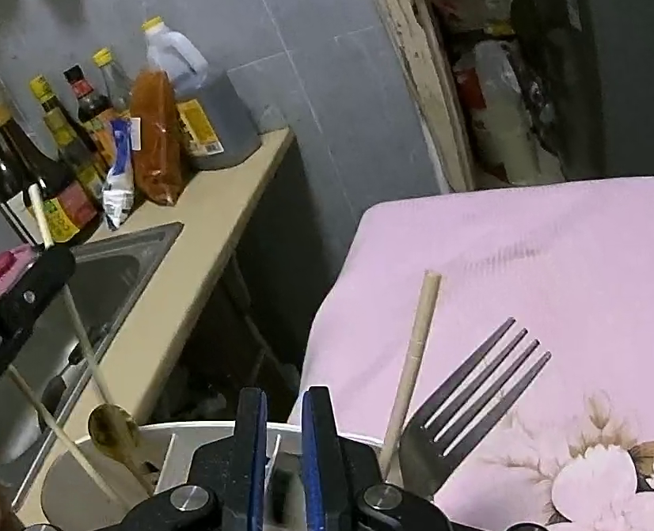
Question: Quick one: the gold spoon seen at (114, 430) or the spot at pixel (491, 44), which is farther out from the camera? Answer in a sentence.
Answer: In terms of distance to the camera, between the spot at pixel (491, 44) and the gold spoon seen at (114, 430) the larger belongs to the spot at pixel (491, 44).

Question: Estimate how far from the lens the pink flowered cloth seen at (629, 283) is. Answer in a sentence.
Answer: The pink flowered cloth seen at (629, 283) has a depth from the camera of 315 mm.

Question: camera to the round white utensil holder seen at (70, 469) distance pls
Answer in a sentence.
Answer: Relative to the camera, the round white utensil holder seen at (70, 469) sits at a depth of 208 mm.

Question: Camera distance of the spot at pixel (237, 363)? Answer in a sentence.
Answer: The spot at pixel (237, 363) sits 886 mm from the camera.

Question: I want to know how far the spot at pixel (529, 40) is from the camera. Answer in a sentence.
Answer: The spot at pixel (529, 40) has a depth from the camera of 1417 mm.

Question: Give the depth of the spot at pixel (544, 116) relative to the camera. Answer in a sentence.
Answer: Along the camera's viewing axis, the spot at pixel (544, 116) is 1535 mm out.

